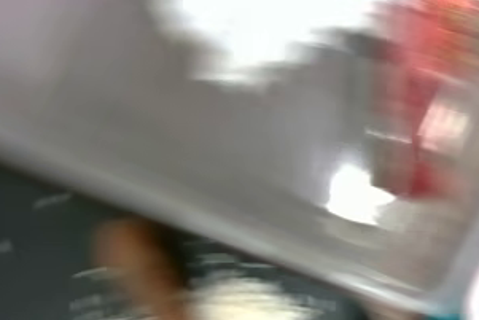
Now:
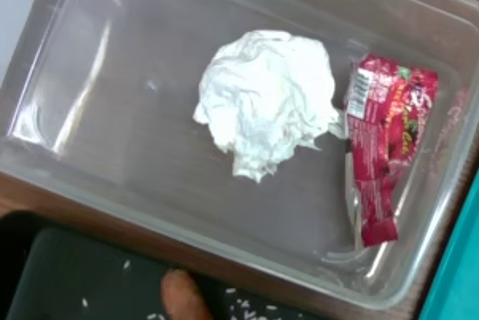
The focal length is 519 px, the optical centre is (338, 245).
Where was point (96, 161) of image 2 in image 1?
out of view
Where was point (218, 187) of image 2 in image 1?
[179, 93]
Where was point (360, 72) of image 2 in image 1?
out of view
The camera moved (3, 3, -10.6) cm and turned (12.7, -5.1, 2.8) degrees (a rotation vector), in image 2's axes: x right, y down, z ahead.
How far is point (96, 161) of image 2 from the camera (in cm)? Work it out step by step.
Match in image 1: out of view, so can't triangulate
Estimated depth ≈ 38.5 cm
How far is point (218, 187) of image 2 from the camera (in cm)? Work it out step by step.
Match in image 1: (179, 93)
Lens distortion: small
Without the rotation = (179, 93) rotated by (-12.7, 5.1, -2.8) degrees = (229, 220)
Disparity in y = 220 - 187 = 33 px
Pixels from centre = 220 - 245 = -25 px
Depth = (focal length * move down - pixels from centre * move ahead) / disparity = (519 * 3 - (-25) * (-10.6)) / 33 = (1557 - 265) / 33 = 1292 / 33 = 39.2 cm
